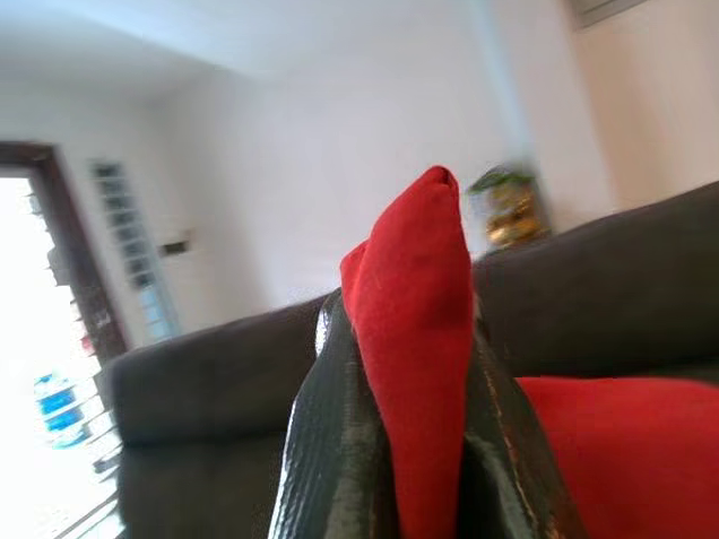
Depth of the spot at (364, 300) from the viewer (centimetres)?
approximately 6.4 centimeters
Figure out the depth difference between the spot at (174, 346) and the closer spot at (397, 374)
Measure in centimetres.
approximately 85.1 centimeters
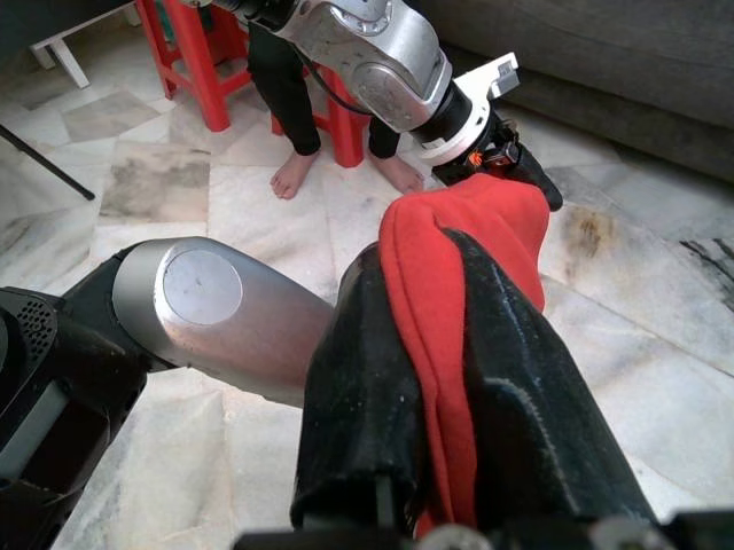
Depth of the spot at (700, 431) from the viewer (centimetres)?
approximately 82.1 centimeters
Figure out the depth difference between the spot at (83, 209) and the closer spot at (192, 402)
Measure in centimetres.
approximately 30.7 centimeters
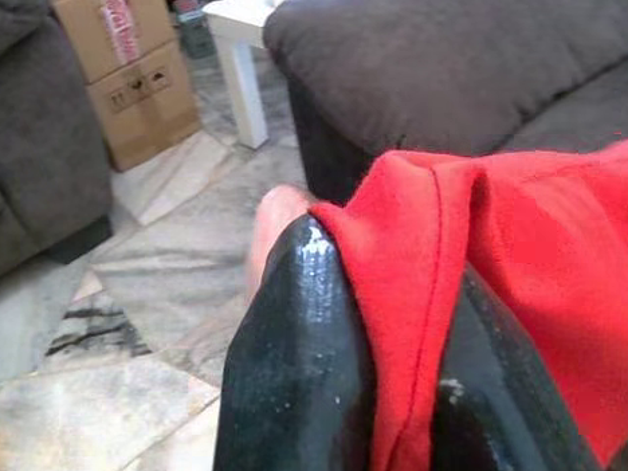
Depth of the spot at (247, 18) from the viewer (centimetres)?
approximately 94.6 centimeters
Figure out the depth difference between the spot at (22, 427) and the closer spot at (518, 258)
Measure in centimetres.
approximately 74.3 centimeters
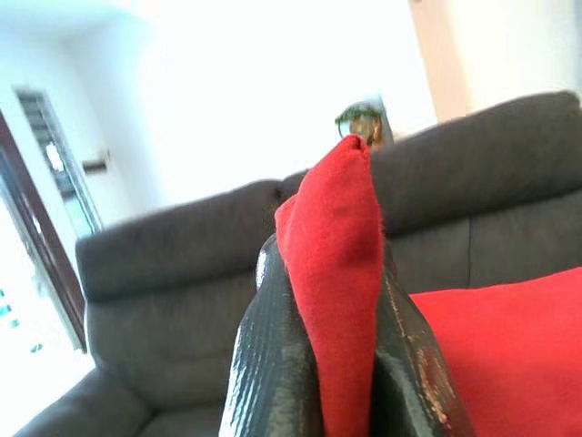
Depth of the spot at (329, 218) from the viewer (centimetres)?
approximately 5.9 centimeters
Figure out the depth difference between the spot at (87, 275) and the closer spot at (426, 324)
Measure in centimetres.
approximately 94.4 centimeters
